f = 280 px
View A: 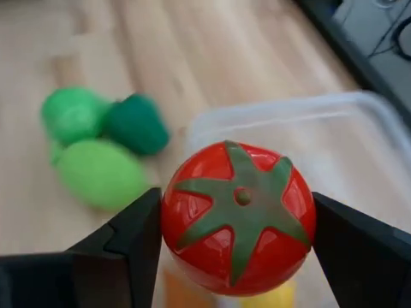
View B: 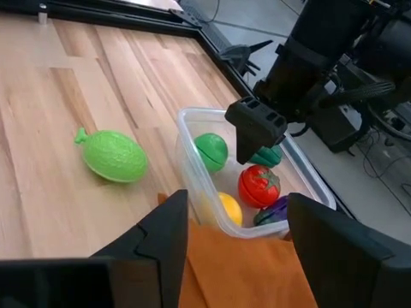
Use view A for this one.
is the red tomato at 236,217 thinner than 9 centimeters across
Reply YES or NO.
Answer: YES
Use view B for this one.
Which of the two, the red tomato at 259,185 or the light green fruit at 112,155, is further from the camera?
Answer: The red tomato.
